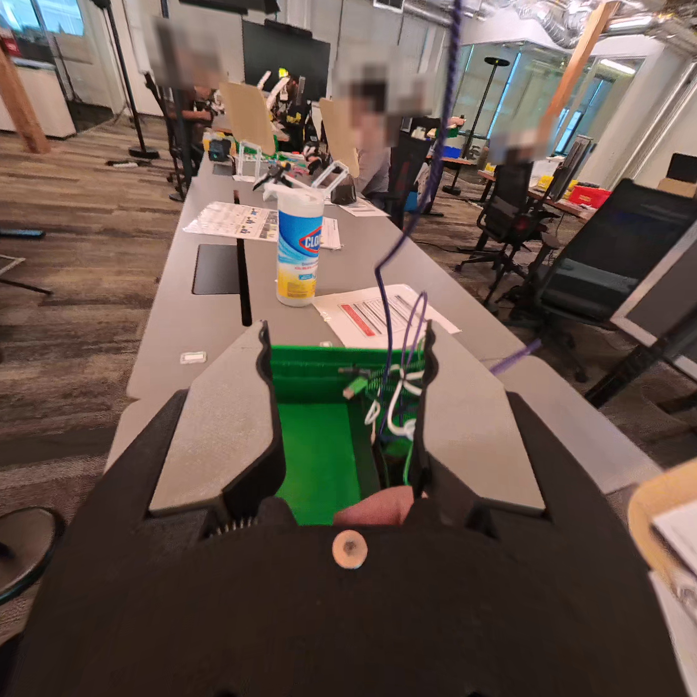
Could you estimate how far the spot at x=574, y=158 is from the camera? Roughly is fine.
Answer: 1.67 m
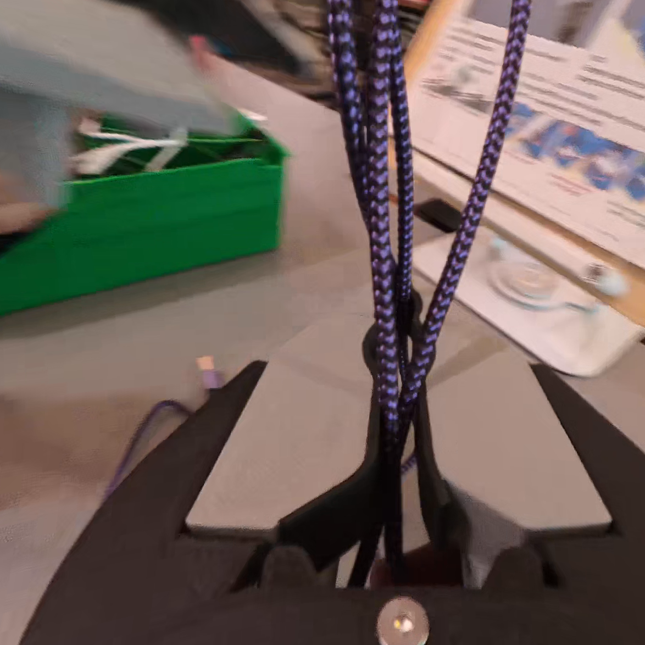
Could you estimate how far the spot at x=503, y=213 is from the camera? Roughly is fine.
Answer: 0.30 m
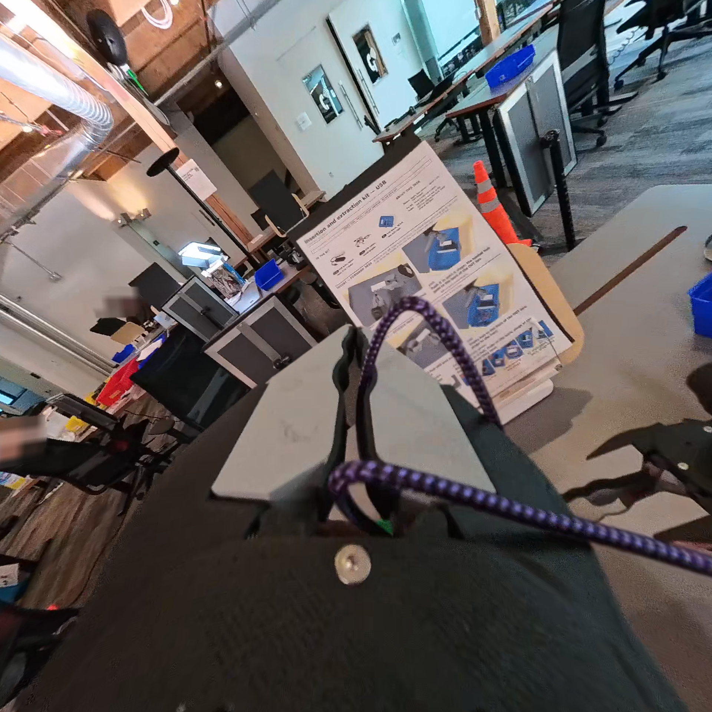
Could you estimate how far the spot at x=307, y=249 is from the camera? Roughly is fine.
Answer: 0.54 m
